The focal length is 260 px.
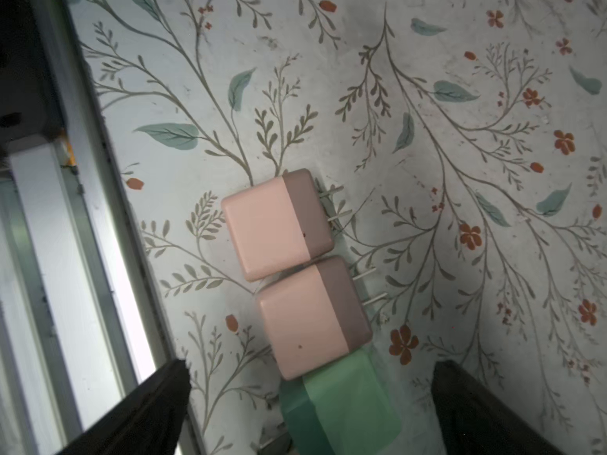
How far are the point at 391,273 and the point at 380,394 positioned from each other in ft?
0.194

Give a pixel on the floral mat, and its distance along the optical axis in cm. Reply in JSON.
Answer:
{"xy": [519, 156], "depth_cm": 16.9}

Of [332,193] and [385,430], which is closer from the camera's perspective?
[385,430]

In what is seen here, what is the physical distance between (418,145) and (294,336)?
13.1 cm

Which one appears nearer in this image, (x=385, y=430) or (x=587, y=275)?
(x=385, y=430)

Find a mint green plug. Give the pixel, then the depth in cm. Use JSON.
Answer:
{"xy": [340, 403], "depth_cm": 12.1}

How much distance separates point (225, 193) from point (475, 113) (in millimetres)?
169

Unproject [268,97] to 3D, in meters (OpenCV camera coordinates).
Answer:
(-0.021, -0.074, 0.162)

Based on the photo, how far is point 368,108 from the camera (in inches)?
6.53

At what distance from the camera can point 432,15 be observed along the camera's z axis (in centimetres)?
17.7

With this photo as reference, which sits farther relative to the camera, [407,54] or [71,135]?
[407,54]

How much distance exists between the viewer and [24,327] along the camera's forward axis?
13.9 centimetres

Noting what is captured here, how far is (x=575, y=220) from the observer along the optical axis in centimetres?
16.6

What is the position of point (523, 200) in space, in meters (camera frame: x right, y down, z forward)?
(0.144, -0.017, 0.165)

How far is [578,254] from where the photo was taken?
0.534 ft

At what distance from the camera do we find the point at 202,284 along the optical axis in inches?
5.79

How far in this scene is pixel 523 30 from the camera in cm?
18.0

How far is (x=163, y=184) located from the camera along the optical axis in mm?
152

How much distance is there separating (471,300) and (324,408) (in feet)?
0.345
